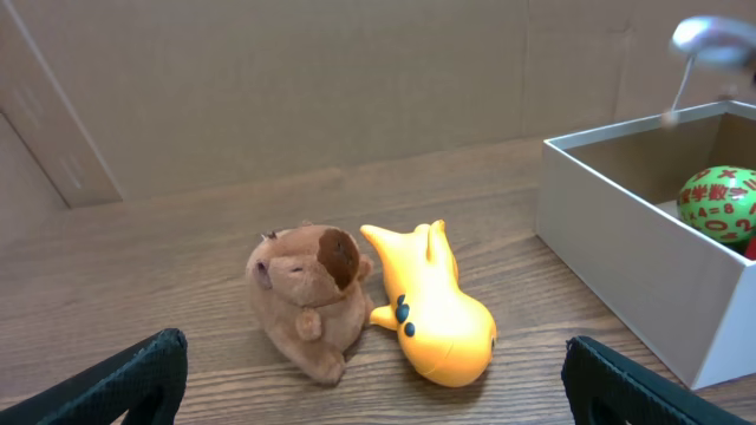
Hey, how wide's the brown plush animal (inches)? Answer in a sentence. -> The brown plush animal is roughly 4 in across.
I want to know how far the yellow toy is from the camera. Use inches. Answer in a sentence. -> Measured from the camera, the yellow toy is 9 in away.
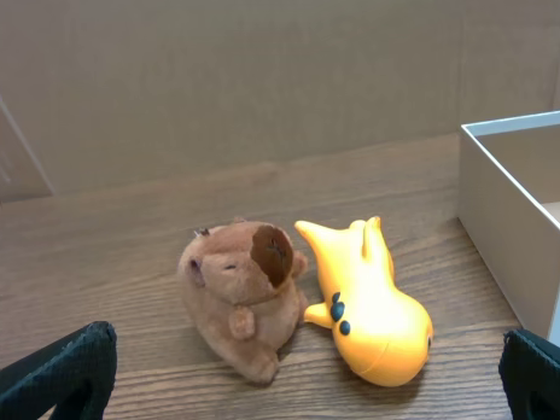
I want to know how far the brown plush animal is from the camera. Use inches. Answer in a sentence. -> Measured from the camera, the brown plush animal is 10 in away.
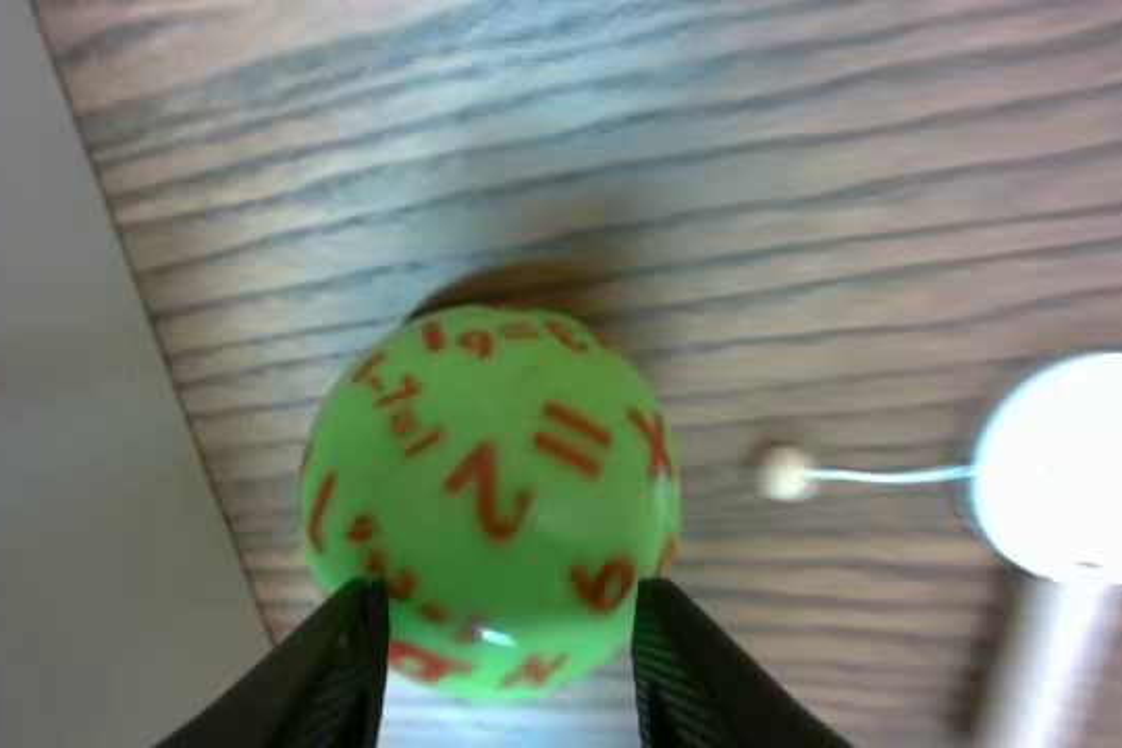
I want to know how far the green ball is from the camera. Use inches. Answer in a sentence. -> Measured from the camera, the green ball is 4 in away.
